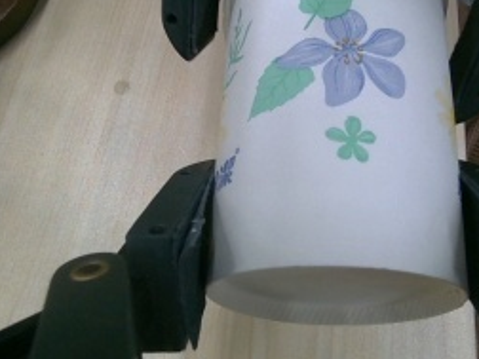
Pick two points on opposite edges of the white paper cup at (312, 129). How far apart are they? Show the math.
Actual span ~ 4.4 cm
Endpoints: (221, 129), (453, 129)
Span in pixels = 453 - 221 = 232 px
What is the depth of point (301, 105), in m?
0.07
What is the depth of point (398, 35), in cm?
7.6
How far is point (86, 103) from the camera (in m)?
0.16
